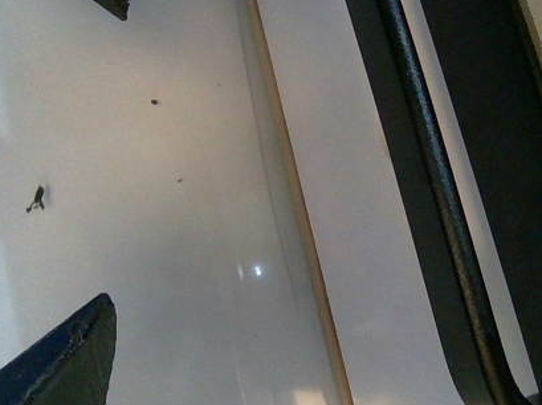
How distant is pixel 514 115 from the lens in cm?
12.0

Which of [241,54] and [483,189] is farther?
[241,54]

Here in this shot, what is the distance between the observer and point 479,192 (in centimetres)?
12.1

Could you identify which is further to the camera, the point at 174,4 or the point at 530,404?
the point at 174,4

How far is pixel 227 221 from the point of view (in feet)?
0.903

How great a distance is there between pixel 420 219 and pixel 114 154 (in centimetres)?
18.8

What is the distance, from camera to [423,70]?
116 mm

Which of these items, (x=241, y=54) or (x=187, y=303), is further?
(x=241, y=54)

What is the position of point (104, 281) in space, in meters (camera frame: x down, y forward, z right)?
(0.037, 0.252, -0.079)

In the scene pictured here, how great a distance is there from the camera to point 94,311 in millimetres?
94

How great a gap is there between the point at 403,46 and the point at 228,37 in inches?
7.78

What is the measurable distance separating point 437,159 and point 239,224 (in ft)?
0.578

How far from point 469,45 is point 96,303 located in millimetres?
100

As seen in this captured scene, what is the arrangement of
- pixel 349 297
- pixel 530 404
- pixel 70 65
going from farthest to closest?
pixel 70 65, pixel 349 297, pixel 530 404

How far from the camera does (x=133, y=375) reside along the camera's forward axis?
247 mm

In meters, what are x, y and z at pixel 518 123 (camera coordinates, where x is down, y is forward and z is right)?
(-0.018, 0.119, 0.057)

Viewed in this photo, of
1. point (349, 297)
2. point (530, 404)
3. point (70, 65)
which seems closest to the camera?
point (530, 404)

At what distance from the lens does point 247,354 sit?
26.5 centimetres

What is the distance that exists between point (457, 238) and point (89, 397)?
2.98 inches

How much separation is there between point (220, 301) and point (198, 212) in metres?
0.046

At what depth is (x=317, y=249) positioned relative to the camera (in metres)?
0.264

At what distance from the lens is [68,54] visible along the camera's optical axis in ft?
0.876

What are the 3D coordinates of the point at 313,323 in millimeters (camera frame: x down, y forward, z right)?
(64, 278, 22)
